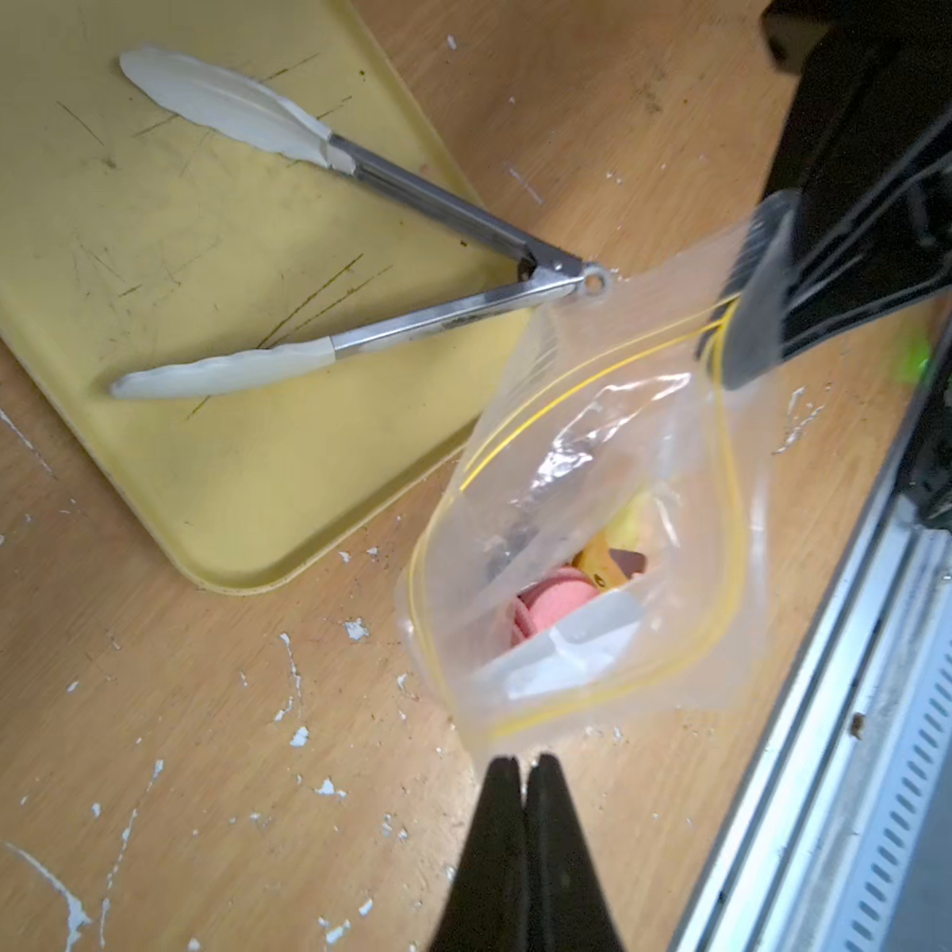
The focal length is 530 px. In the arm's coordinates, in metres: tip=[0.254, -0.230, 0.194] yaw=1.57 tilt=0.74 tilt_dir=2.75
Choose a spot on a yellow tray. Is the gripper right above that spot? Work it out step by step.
Yellow tray: pixel (135, 243)
Spot straight below the gripper: (393, 664)
Gap right in the image: about -0.128 m
Gap up in the image: about 0.184 m
Image right, in the arm's axes = (cos(yaw), sin(yaw)) = (cos(1.57), sin(1.57)) = (0.001, 1.000)
Image up, in the arm's axes = (-sin(yaw), cos(yaw)) = (-1.000, 0.001)
Move = gap right * image right + gap up * image up = -0.128 * (0.001, 1.000) + 0.184 * (-1.000, 0.001) = (-0.184, -0.128) m
New position = tip + move = (0.254, -0.230) + (-0.184, -0.128) = (0.070, -0.358) m
Length of the move = sqrt((-0.184)^2 + (-0.128)^2) = 0.224 m
Lined up (within 0.02 m)? 0.224 >= 0.02, so no
